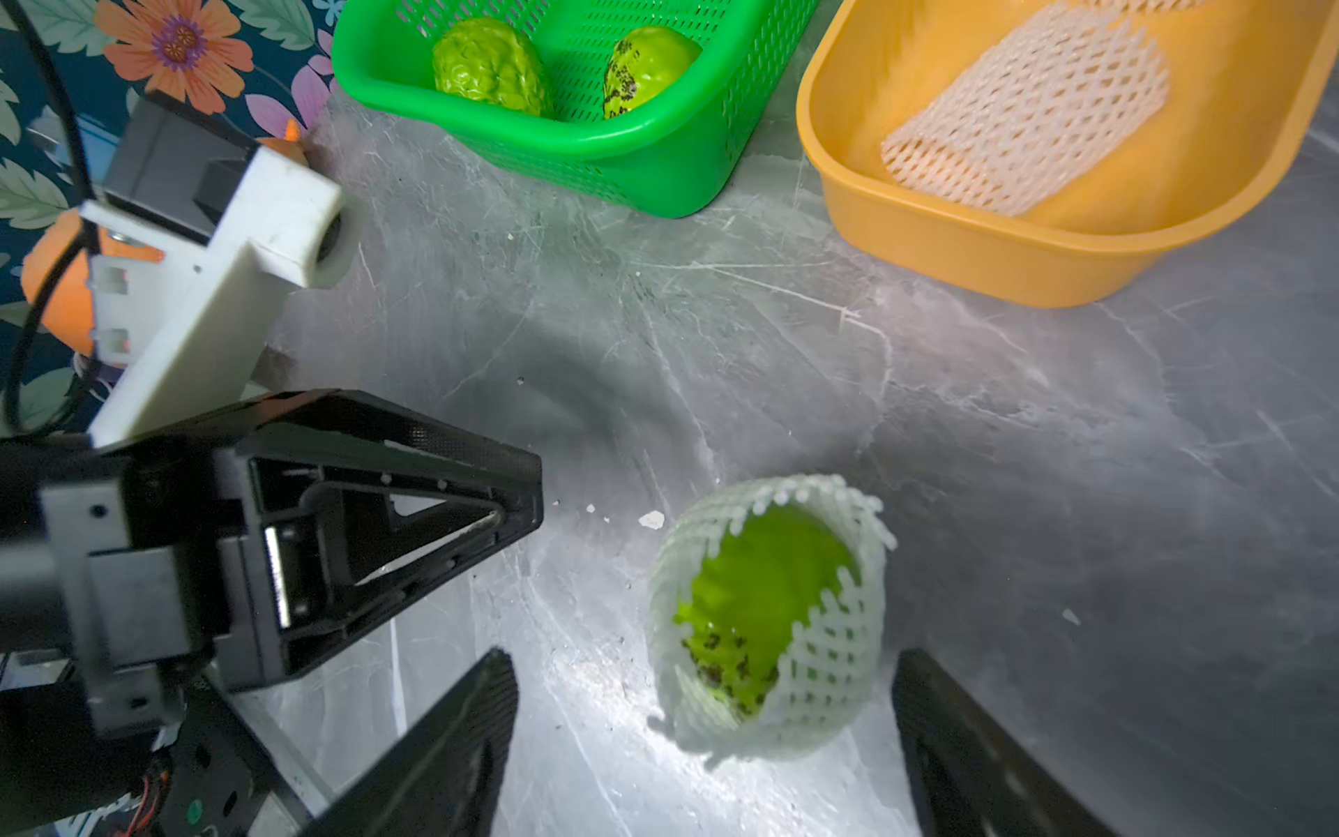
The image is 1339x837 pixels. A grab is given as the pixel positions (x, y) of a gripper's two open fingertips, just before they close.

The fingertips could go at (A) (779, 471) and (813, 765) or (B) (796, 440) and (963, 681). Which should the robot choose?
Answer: A

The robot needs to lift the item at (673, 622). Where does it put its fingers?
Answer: [[716, 485], [849, 749]]

